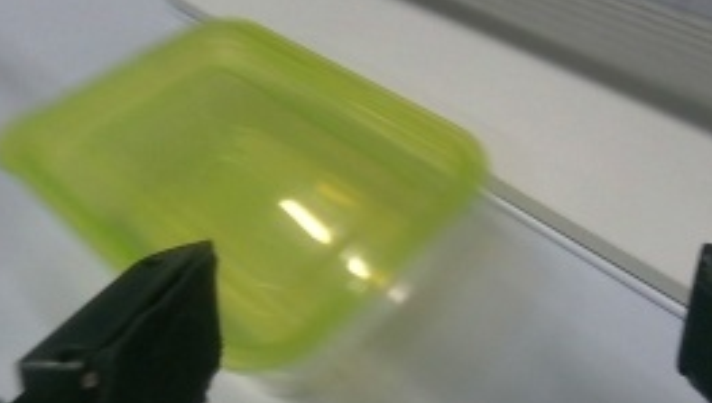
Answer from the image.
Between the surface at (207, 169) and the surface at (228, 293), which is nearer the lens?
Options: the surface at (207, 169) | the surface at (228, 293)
the surface at (228, 293)
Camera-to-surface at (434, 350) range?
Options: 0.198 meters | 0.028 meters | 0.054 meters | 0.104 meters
0.198 meters
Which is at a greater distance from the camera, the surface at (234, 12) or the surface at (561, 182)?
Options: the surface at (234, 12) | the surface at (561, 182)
the surface at (234, 12)
